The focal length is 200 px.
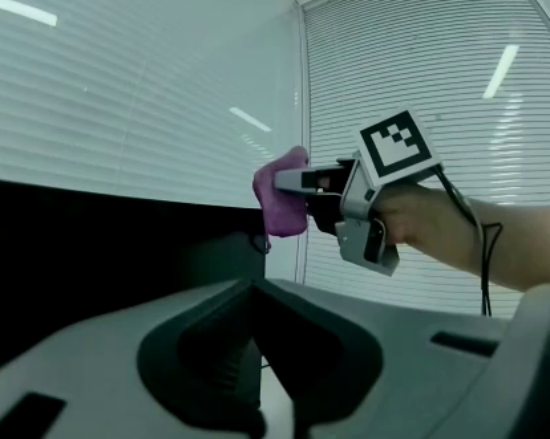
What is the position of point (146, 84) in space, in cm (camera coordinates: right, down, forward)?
(-22.5, -23.5, 26.0)

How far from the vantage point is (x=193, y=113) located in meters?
0.351

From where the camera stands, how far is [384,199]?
19.1cm

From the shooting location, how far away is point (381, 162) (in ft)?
0.565

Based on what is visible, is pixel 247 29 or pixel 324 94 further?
pixel 324 94

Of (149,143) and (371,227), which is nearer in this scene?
(371,227)

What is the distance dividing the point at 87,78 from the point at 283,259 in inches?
29.26

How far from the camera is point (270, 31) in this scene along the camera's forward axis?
21.99 inches

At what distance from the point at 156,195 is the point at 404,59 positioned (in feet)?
3.371

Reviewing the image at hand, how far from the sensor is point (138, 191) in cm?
28.2

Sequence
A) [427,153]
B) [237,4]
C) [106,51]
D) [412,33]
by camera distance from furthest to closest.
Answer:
[412,33] > [237,4] > [106,51] > [427,153]

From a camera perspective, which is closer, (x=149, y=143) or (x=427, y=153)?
(x=427, y=153)

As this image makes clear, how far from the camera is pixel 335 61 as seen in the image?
75.0 cm

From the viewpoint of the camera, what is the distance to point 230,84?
42.7 centimetres

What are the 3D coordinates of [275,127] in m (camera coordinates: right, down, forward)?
(0.006, -0.296, 0.605)

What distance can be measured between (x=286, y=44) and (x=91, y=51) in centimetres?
77.1

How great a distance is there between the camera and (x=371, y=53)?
2.198ft

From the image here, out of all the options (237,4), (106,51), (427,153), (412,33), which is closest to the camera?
(427,153)

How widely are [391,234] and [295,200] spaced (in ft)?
0.422

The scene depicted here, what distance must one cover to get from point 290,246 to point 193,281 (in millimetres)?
588

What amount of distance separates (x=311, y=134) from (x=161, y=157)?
0.689 metres

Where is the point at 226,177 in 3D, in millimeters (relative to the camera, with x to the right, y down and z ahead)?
(-112, -98, 448)

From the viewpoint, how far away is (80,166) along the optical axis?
0.201 meters
